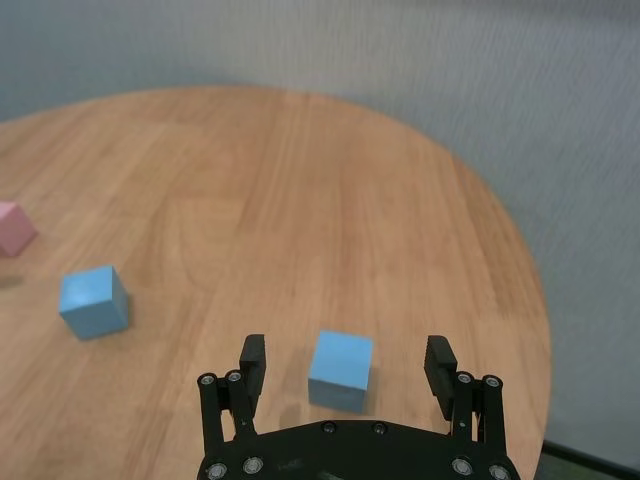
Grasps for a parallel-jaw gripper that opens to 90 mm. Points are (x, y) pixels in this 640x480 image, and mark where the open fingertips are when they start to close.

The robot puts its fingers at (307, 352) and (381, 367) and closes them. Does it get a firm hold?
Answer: Yes

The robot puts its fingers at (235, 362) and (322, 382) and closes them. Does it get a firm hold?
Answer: No

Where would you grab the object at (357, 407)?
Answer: [[295, 369], [385, 388]]

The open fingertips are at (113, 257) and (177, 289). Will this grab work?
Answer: No

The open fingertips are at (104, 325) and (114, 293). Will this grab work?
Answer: No

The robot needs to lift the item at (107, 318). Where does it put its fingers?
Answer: [[56, 323], [143, 298]]

